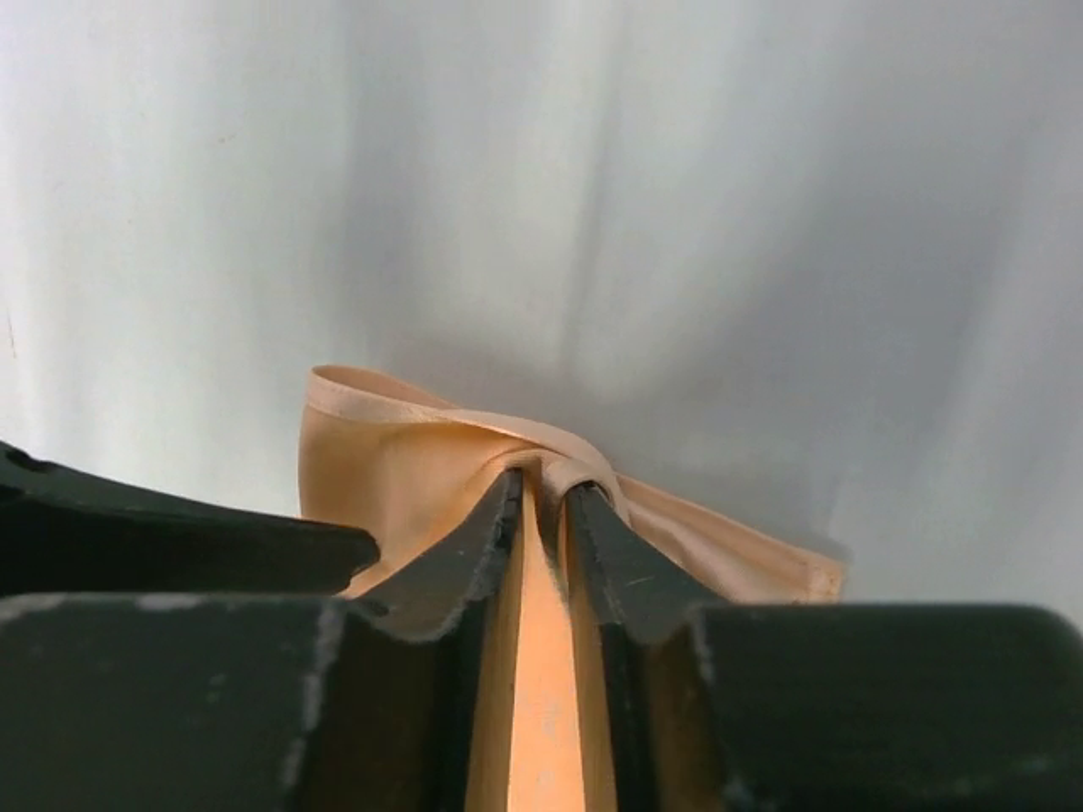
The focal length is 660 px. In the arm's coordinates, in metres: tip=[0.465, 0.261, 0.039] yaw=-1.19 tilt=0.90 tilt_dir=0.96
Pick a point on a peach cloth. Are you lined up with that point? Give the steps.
Peach cloth: at (396, 460)
Spot straight below the gripper: (575, 457)
Gap right in the image ~ -0.053 m
Gap up in the image ~ -0.007 m
Image right, in the arm's axes = (cos(yaw), sin(yaw)) = (cos(-1.19), sin(-1.19)) = (0.372, -0.928)
Image up, in the arm's axes = (-sin(yaw), cos(yaw)) = (0.928, 0.372)
Move = gap right * image right + gap up * image up = -0.053 * (0.372, -0.928) + (-0.007) * (0.928, 0.372) = (-0.026, 0.047) m
Goal = tip + move = (0.465, 0.261) + (-0.026, 0.047) = (0.439, 0.308) m
Length of the move = sqrt((-0.026)**2 + 0.047**2) = 0.054 m
Lined up (within 0.02 m)? 0.054 >= 0.02, so no
